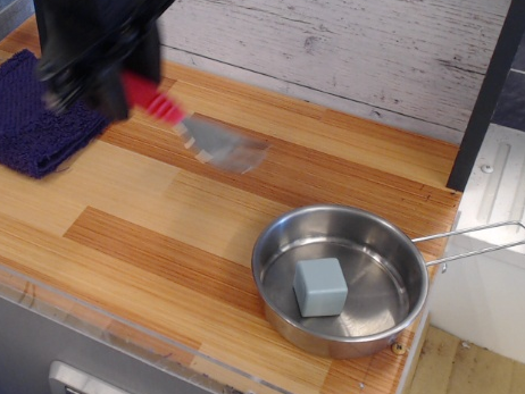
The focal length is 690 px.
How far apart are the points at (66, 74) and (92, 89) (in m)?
0.016
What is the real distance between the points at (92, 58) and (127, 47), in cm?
4.4
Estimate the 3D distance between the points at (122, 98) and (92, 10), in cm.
6.1
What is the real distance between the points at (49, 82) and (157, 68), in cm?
7.9
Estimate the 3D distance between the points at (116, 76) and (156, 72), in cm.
4.1
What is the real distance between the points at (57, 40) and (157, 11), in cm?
6.0
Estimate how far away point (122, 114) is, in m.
0.395
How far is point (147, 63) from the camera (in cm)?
39.9
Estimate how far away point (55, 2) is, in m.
0.353
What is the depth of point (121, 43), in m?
0.377
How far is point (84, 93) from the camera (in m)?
0.394
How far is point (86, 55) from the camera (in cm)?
35.8
